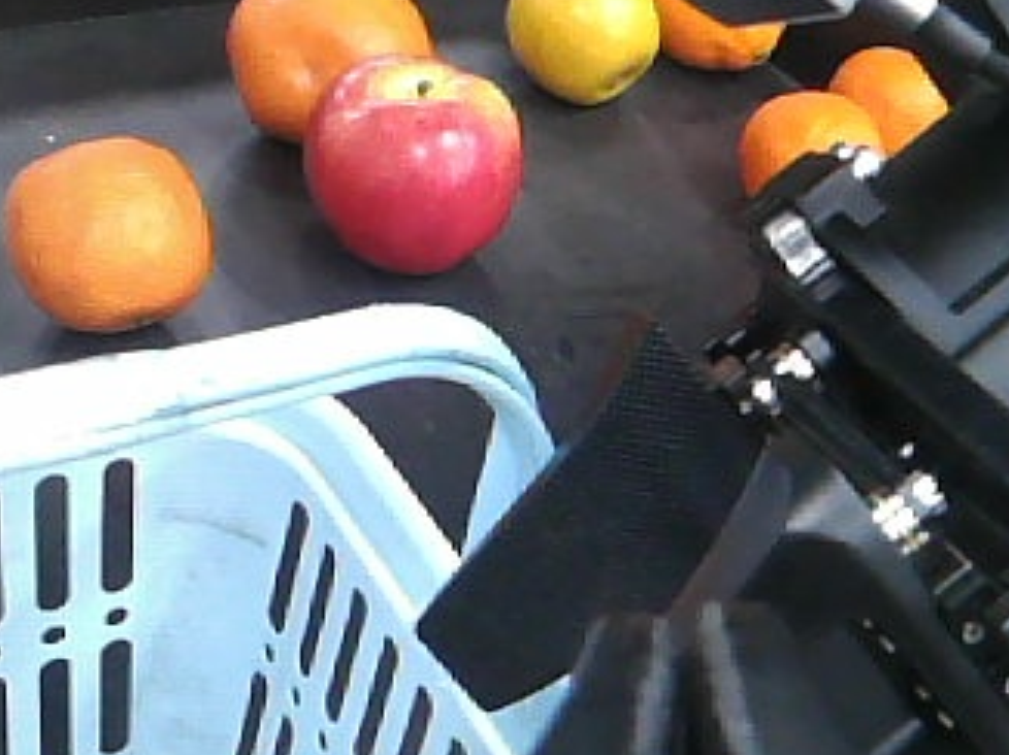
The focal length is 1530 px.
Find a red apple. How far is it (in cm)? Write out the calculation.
Position in the image: (416, 140)
Opposite edges: (413, 57), (413, 273)
Size in pixels = 273 − 57 = 216 px
Physical size ≈ 9.5 cm
Depth = focal length × physical size ÷ size in pixels = 1530 × 9.5 ÷ 216 = 67.3 cm
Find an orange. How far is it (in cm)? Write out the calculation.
Position in the image: (106, 211)
Opposite edges: (79, 144), (139, 326)
Size in pixels = √((139 − 79)² + (326 − 144)²) = 192 px
Physical size ≈ 7.2 cm
Depth = focal length × physical size ÷ size in pixels = 1530 × 7.2 ÷ 192 = 57.4 cm
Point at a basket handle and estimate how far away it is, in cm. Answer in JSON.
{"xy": [97, 403], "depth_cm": 24.2}
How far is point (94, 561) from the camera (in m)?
0.403
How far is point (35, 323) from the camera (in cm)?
60.8
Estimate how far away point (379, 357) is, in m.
0.265
